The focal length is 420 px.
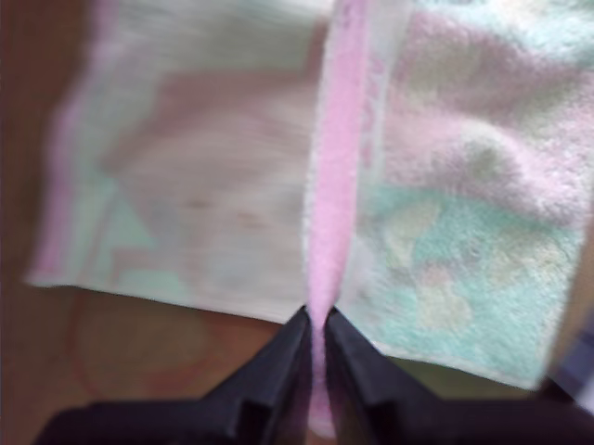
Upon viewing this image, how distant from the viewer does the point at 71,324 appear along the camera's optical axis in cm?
24.4

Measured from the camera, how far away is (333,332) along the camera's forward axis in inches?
4.33

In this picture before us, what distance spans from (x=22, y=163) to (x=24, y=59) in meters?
0.060

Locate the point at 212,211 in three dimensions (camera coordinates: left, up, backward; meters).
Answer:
(0.051, 0.009, -0.236)

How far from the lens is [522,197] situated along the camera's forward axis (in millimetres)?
218

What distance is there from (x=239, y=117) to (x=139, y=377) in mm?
159

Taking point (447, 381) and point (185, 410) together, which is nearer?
point (185, 410)

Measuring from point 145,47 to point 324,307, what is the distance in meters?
0.191

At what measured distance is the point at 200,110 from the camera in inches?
9.23

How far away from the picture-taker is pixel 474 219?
0.224 meters

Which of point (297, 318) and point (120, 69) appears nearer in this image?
point (297, 318)

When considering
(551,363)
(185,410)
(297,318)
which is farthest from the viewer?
(551,363)

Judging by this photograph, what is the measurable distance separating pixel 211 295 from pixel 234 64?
12.9 centimetres

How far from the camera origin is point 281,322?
23.4 cm

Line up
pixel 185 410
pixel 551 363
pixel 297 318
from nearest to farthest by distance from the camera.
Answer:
pixel 185 410
pixel 297 318
pixel 551 363

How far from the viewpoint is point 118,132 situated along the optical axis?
0.783 ft

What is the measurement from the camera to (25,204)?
24.4 centimetres

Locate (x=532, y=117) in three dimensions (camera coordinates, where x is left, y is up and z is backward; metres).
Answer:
(-0.123, 0.059, -0.226)

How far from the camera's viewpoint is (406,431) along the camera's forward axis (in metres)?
0.052

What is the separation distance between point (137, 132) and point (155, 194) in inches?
1.43

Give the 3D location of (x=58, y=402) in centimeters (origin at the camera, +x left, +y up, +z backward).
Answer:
(14.3, -10.3, -24.6)

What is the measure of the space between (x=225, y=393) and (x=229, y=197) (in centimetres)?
16.3
